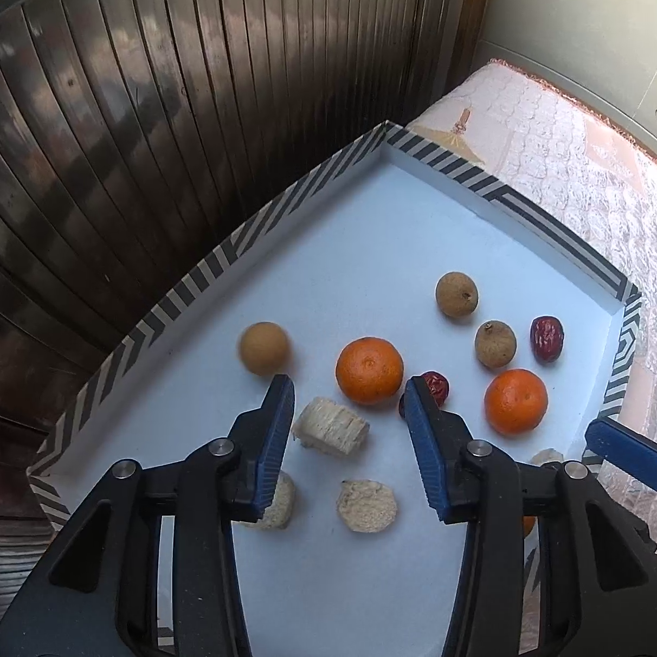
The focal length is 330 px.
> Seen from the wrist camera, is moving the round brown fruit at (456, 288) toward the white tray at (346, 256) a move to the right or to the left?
left
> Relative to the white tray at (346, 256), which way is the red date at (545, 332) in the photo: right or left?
right
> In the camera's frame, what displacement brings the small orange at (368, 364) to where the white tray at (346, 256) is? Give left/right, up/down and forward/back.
left 0.009 m, up 0.056 m, forward 0.055 m
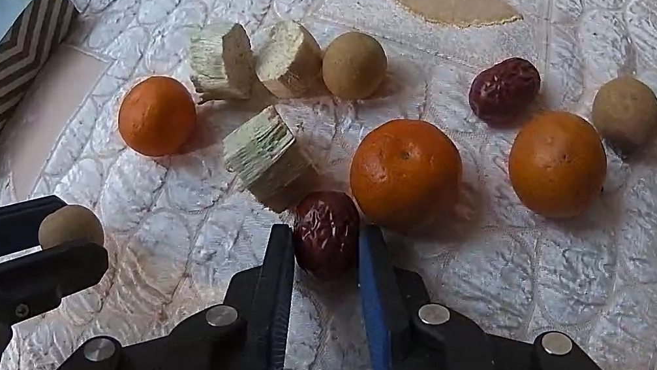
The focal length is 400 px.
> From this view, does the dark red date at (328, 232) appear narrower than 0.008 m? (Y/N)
N
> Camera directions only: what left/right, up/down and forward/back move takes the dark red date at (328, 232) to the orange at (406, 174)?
right 0.021 m, up 0.017 m, back 0.006 m
